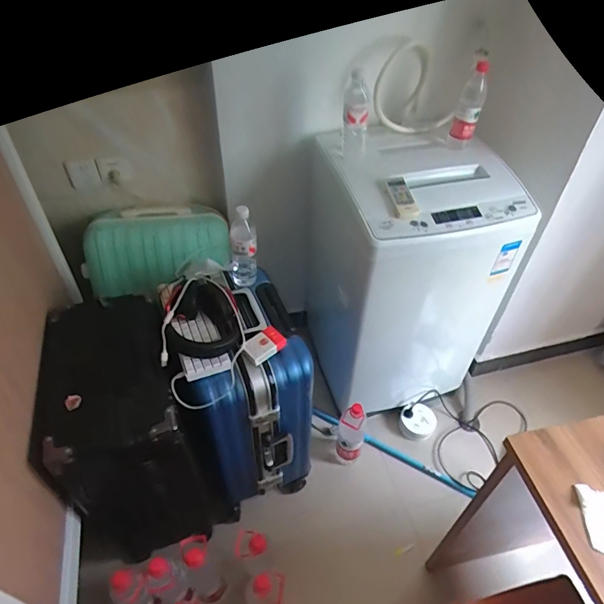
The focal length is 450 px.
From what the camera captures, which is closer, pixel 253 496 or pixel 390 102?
pixel 390 102

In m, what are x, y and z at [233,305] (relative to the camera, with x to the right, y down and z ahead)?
(-0.164, 0.008, 1.087)

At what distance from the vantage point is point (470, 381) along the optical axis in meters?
1.789

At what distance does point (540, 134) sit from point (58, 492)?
4.890 ft

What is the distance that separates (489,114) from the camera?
4.152 ft

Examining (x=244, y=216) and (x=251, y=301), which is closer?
(x=244, y=216)

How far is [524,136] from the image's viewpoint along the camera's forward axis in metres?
1.239

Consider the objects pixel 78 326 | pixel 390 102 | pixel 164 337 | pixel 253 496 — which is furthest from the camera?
pixel 253 496

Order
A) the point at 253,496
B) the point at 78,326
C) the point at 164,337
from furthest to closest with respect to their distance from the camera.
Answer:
the point at 253,496, the point at 78,326, the point at 164,337

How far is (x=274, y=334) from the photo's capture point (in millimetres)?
1065

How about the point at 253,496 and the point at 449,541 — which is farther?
the point at 253,496

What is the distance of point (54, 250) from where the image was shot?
136.4 cm

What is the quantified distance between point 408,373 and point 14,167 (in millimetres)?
1357

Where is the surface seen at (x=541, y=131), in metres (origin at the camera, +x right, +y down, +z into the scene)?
(0.646, -0.460, 1.217)

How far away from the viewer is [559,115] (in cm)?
118.7

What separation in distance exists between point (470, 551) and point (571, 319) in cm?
99.0

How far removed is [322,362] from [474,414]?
2.039 feet

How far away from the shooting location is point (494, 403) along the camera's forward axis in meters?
1.738

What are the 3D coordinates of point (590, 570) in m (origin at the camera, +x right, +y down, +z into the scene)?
(0.438, 0.408, 0.684)

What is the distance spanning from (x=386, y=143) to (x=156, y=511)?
1.216 meters

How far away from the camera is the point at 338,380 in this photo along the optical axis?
162.5 cm

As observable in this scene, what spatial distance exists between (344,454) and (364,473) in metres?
0.117

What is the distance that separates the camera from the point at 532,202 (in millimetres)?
1190
